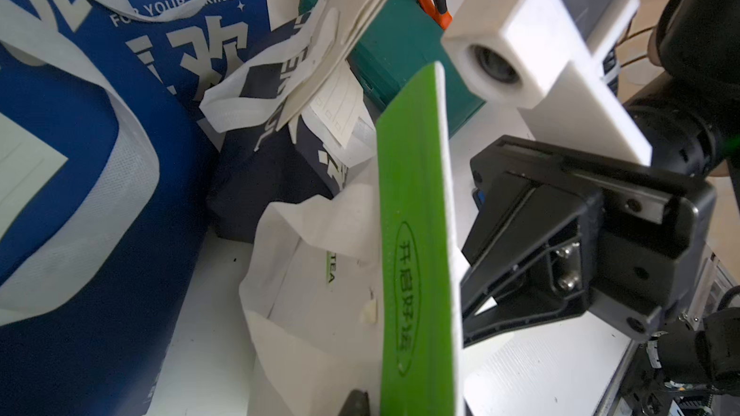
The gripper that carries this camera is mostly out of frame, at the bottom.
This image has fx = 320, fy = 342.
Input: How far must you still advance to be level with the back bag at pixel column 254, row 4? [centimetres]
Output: 27.4 cm
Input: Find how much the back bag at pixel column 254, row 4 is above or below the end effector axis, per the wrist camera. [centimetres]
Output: up: 12.8 cm
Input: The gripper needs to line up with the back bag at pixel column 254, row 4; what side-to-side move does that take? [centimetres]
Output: left: 13.6 cm
